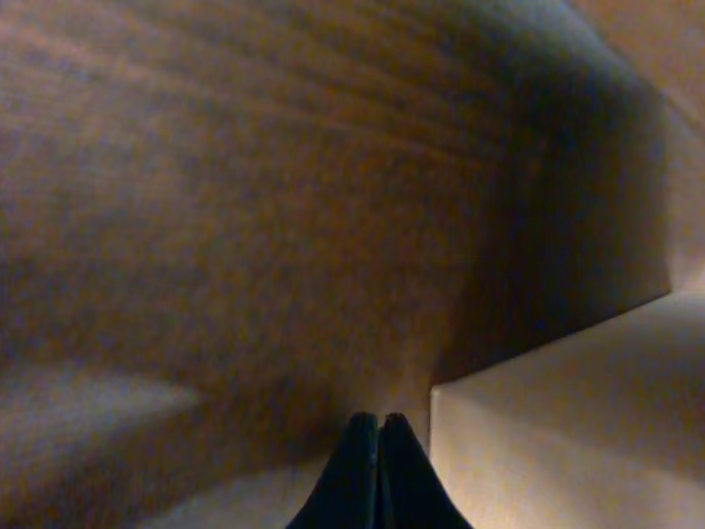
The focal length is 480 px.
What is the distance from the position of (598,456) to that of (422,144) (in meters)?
0.07

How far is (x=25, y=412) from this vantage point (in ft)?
0.21

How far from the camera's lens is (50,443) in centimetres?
6.7

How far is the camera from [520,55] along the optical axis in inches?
5.05

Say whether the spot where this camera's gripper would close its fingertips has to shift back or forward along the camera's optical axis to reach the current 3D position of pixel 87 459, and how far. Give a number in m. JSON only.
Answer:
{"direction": "back", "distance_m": 0.025}

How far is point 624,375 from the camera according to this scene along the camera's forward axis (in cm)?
12.6

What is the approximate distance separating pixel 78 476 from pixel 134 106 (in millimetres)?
53

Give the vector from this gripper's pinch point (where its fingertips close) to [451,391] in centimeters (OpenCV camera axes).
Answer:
(1.9, -0.2, 2.4)

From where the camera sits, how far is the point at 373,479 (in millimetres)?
69

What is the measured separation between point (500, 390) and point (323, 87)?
0.272ft

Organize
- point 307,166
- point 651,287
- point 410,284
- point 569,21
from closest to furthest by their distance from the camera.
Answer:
1. point 307,166
2. point 410,284
3. point 569,21
4. point 651,287

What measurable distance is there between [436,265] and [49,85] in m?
0.08

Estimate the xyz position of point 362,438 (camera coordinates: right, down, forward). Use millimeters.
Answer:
(2, 29, 79)

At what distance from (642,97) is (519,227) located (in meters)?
0.10

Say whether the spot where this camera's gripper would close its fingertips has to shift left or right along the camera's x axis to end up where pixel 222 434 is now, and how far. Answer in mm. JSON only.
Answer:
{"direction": "left", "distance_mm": 28}

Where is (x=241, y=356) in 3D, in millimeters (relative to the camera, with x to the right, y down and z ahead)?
(-19, 16, 84)

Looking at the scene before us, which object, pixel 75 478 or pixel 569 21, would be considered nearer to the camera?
pixel 75 478

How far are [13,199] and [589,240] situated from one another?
0.543 ft

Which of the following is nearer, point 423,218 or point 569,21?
point 423,218

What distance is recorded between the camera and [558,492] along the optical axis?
0.311 feet

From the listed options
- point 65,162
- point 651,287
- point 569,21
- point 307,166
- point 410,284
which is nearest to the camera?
point 65,162

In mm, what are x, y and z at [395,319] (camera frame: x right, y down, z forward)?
(10, 12, 107)

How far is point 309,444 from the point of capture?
9.5 cm

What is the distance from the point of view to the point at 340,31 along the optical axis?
9.0 cm

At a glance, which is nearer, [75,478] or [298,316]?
[75,478]

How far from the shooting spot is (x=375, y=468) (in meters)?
0.07

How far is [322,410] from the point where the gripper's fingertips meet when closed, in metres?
0.01
